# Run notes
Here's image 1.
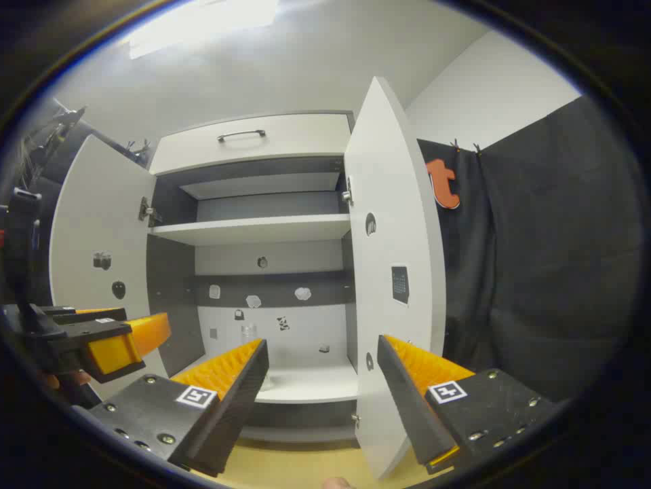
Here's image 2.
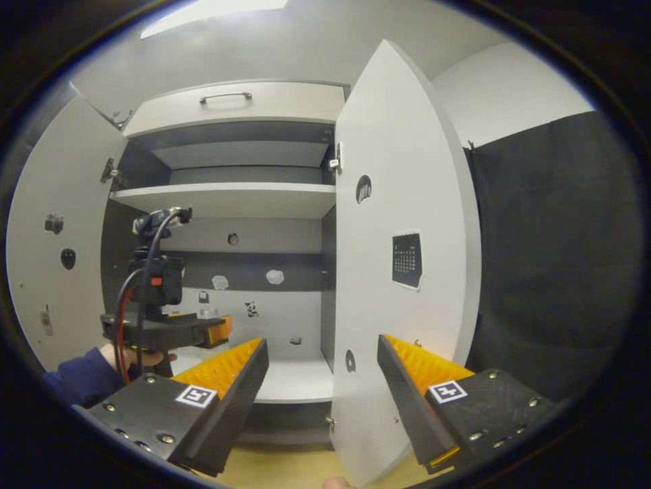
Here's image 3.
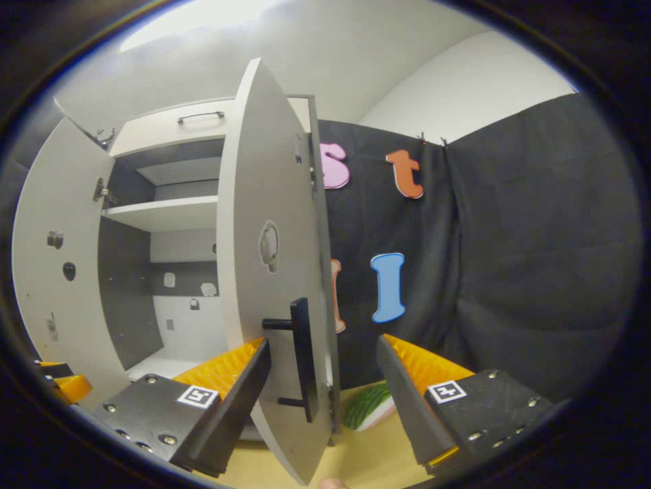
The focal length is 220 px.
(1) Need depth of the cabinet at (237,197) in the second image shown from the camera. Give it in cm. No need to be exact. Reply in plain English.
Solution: 37 cm or so.
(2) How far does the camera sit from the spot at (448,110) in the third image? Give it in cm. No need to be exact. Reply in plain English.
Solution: Close to 87 cm.
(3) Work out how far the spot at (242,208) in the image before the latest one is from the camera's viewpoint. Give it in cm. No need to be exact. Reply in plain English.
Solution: Maybe 46 cm.
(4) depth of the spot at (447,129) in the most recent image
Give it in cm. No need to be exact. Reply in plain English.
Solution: It's roughly 91 cm from the lens.
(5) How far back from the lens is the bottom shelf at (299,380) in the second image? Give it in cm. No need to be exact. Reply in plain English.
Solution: Close to 37 cm.
